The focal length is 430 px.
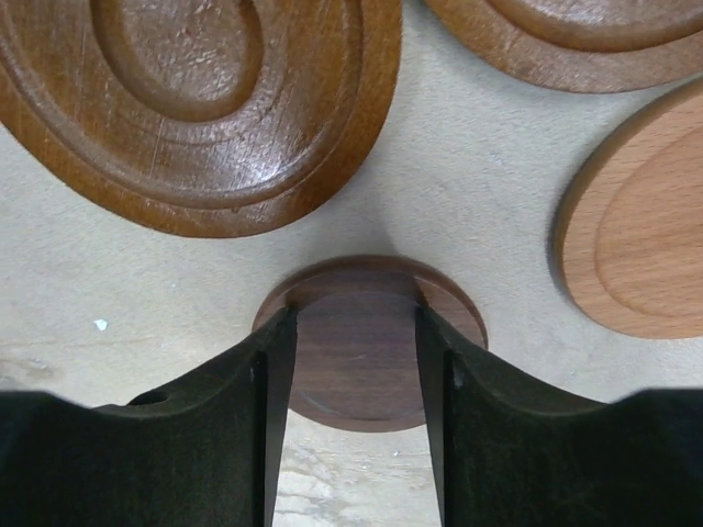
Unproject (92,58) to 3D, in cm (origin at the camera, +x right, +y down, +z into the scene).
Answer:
(-6.6, -5.2, 10.5)

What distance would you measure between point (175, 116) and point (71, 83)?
0.085ft

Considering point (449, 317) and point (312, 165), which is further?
point (449, 317)

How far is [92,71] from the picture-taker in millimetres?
107

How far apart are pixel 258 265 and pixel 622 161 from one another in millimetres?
115

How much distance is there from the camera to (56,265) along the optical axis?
0.503 feet

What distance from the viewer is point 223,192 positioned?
124mm

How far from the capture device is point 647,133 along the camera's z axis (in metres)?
0.112

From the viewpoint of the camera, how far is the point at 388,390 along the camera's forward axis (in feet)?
0.572

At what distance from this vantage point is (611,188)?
12.1cm

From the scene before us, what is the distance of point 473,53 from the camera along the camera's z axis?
0.101 metres

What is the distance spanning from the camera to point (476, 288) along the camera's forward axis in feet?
0.496

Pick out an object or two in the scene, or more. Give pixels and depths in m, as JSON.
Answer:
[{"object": "small dark coaster", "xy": [357, 373], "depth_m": 0.170}]

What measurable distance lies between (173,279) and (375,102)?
0.097 m

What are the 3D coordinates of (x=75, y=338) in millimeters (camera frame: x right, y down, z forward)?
(-116, 28, 175)

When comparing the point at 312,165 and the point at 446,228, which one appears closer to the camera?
the point at 312,165

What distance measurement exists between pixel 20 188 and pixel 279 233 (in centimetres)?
8.4

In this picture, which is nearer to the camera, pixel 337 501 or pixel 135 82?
pixel 135 82
